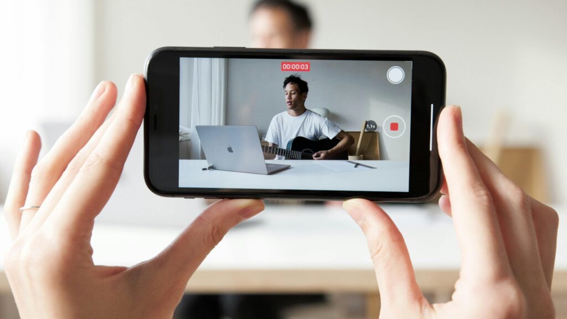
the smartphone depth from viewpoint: 30.7 centimeters
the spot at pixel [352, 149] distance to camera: 30.6 centimeters
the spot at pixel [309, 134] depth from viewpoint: 30.7 centimeters
